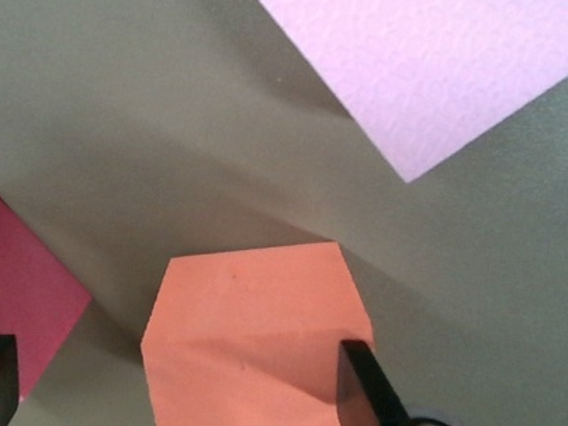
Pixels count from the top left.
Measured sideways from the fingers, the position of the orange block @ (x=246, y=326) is 2.0 cm right.
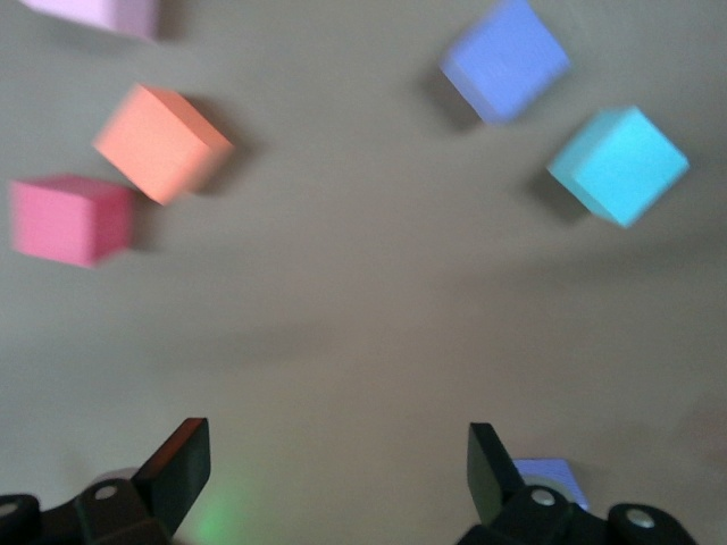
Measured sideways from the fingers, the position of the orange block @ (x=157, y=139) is 14.7 cm left.
